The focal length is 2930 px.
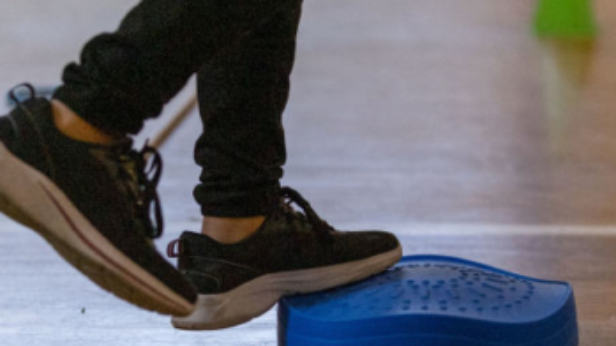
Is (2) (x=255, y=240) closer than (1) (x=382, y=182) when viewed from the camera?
Yes

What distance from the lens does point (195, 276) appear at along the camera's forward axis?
3281mm

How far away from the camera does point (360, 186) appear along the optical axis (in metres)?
4.75

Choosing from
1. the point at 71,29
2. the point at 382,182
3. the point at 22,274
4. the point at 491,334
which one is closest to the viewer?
the point at 491,334

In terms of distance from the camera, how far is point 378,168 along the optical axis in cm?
495

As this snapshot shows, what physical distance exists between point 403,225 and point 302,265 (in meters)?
1.02

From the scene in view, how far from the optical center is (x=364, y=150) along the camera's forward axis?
5156mm

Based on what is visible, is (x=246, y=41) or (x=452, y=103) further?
(x=452, y=103)

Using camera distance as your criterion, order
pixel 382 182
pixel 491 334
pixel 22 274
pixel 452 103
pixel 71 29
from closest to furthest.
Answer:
1. pixel 491 334
2. pixel 22 274
3. pixel 382 182
4. pixel 452 103
5. pixel 71 29

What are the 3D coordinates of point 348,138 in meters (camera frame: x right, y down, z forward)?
(0.07, -0.06, 5.30)

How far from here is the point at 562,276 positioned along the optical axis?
3.95 metres

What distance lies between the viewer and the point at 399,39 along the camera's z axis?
22.7ft

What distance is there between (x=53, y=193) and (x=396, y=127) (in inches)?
105

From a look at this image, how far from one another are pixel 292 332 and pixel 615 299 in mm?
657

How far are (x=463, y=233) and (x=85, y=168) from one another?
4.83 feet

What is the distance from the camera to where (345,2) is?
7.66 meters

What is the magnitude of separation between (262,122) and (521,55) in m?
3.39

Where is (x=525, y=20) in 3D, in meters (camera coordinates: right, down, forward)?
(0.54, -0.38, 7.34)

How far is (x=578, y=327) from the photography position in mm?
3519

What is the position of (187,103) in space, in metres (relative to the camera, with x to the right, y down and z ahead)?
(-0.23, -0.14, 5.70)

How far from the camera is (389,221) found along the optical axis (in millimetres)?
4404

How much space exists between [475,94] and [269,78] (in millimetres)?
2727

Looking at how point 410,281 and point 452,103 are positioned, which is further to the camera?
point 452,103
